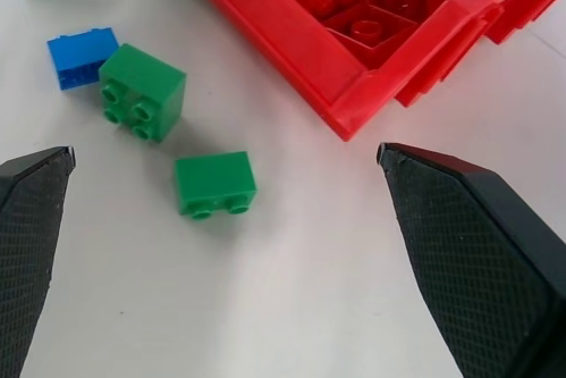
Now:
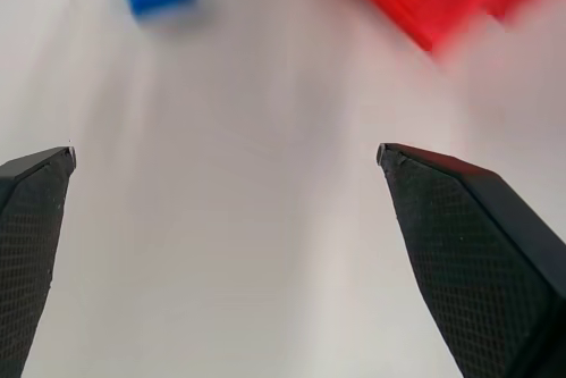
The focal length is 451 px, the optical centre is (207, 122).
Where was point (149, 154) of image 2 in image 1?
[67, 232]
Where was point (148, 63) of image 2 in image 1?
[71, 135]
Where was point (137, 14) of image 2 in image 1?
[63, 83]
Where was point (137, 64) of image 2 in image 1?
[60, 135]
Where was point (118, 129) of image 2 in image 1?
hidden
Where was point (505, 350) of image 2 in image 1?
on the gripper
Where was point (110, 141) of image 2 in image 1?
hidden
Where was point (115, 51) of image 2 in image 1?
[37, 121]
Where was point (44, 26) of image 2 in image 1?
out of view
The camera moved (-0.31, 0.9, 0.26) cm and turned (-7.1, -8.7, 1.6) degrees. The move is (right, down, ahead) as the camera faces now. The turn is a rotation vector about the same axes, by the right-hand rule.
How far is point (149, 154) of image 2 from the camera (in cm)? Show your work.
Same point in image 1: (67, 232)
Lens distortion: small
Without the rotation = (67, 232) rotated by (7.1, 8.7, -1.6) degrees = (144, 174)
Shift in y = 174 − 154 = 20 px
Pixels from centre = 174 − 122 = 52 px
Depth = (focal length × move down − pixels from centre × move ahead) / shift = (451 × 0.9 − 52 × 0.26) / 20 = (405.9 − 13.52) / 20 = 392.38 / 20 = 19.6 cm
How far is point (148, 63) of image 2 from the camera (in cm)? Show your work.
Same point in image 1: (71, 135)
Lens distortion: small
Without the rotation = (71, 135) rotated by (7.1, 8.7, -1.6) degrees = (142, 82)
Shift in y = 82 − 63 = 19 px
Pixels from centre = 82 − 122 = -40 px
Depth = (focal length × move down − pixels from centre × move ahead) / shift = (451 × 0.9 − (-40) × 0.26) / 19 = (405.9 − (-10.4)) / 19 = 416.3 / 19 = 21.9 cm
